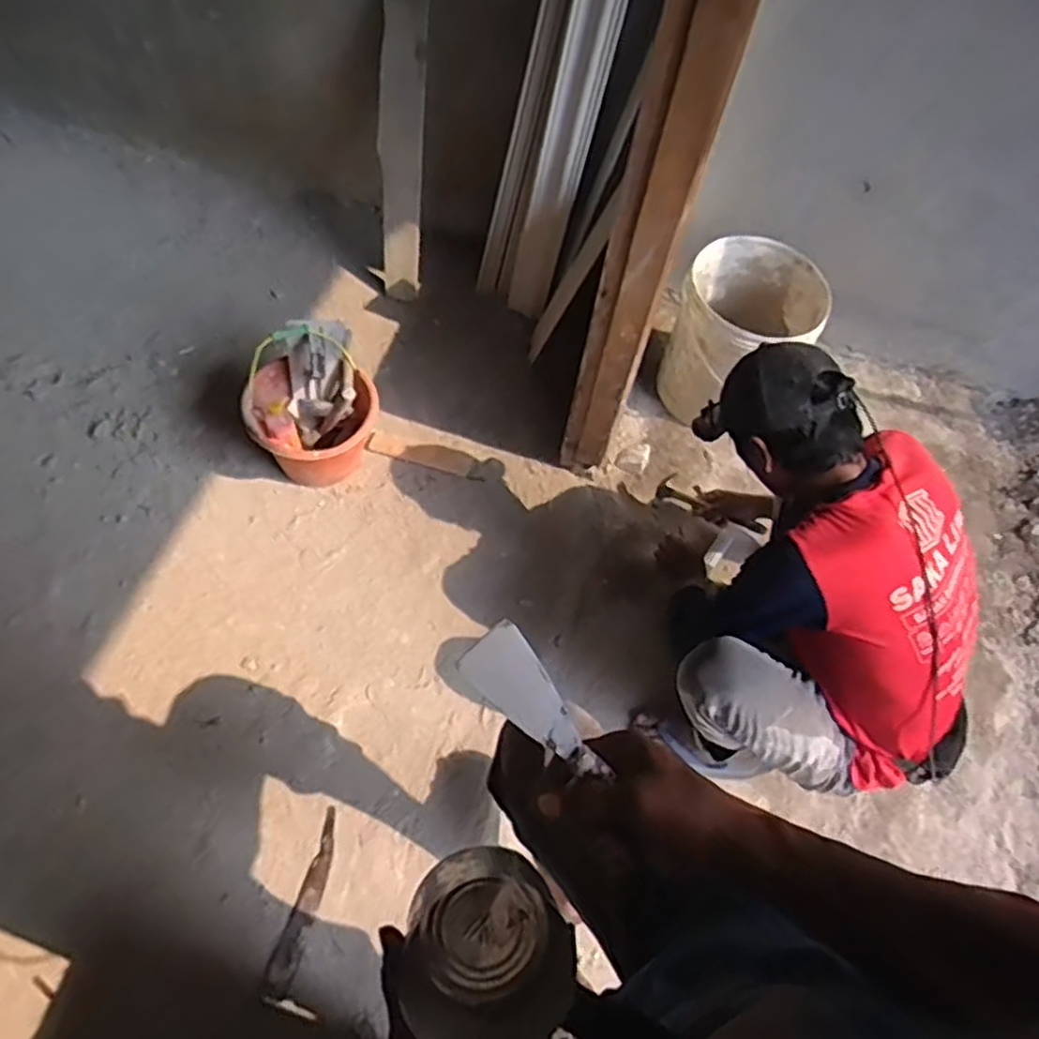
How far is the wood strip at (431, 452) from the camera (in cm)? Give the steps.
Opposite edges: (370, 439), (481, 469)
Actual size ≈ 27.6 cm
Apparent size = √((481 - 370)² + (469 - 439)²) = 115 px
Focal length ≈ 730 px
Distance from the camera = focal length · actual size / apparent size = 730 · 27.6 / 115 = 175.2 cm
